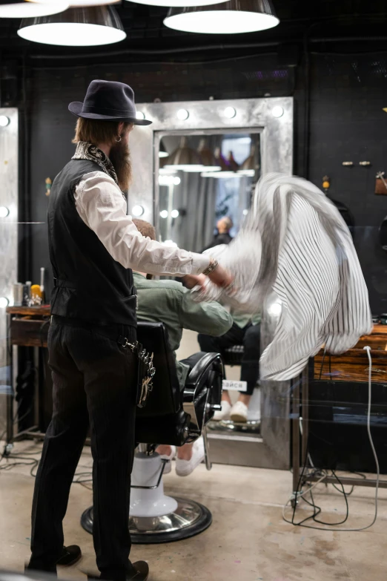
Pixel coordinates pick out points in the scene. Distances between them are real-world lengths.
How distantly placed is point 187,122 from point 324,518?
5.79ft

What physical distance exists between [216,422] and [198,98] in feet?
5.01

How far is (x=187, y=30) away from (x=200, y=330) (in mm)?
1166

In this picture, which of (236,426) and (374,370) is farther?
(236,426)

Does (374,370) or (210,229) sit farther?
(210,229)

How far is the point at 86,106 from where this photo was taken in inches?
83.9

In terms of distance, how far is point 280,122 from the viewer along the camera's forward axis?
114 inches

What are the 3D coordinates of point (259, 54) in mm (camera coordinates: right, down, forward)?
(272, -976, 2920)

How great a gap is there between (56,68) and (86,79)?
0.46 ft

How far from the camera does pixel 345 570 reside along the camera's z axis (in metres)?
2.38

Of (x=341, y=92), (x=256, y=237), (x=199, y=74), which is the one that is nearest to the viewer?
(x=256, y=237)

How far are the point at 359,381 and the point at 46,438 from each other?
1.03 m

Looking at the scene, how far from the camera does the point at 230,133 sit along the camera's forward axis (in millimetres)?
3023

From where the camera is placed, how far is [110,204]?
1.91 meters

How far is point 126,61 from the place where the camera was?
119 inches

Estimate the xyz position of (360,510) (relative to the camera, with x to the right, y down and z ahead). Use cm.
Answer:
(69, 91, 293)

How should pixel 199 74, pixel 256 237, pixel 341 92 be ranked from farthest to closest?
pixel 199 74
pixel 341 92
pixel 256 237

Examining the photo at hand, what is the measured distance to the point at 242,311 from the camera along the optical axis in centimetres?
247

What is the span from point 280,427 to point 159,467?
0.75 metres

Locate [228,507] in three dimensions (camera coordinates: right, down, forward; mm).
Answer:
(149, 919, 2986)

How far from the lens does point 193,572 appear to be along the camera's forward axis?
94.3 inches

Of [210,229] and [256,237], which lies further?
[210,229]

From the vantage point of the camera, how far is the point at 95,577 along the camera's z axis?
219 centimetres
